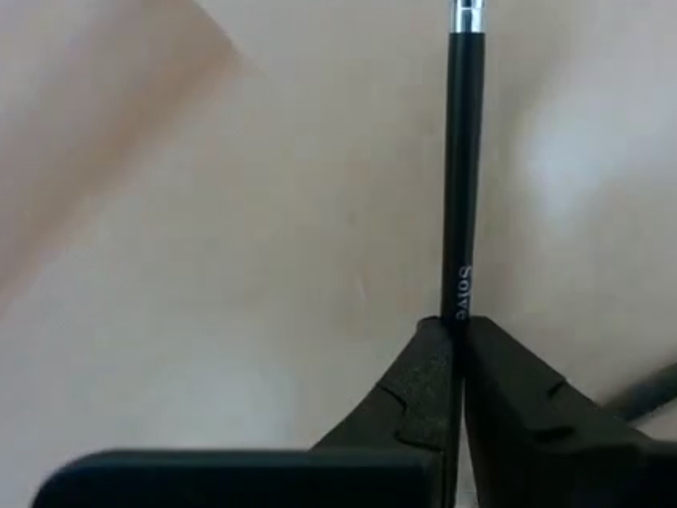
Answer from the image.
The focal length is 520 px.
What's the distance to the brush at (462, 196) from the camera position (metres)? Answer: 0.095 m.
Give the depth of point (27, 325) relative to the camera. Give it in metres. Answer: 0.121 m.
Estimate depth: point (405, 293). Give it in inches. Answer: 4.3 in.
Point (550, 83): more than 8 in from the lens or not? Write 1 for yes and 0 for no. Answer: 0
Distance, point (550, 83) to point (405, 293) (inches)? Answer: 2.0 in.
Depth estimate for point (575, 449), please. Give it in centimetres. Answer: 5.3 cm.
